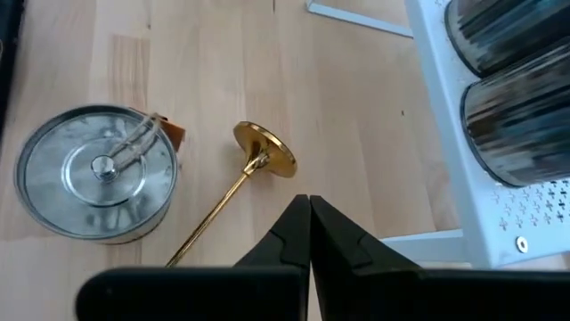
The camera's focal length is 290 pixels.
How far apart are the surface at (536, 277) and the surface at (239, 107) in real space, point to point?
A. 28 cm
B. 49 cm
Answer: A.
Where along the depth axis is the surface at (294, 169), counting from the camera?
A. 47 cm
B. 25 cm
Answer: B.
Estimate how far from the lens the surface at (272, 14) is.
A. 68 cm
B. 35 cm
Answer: B.
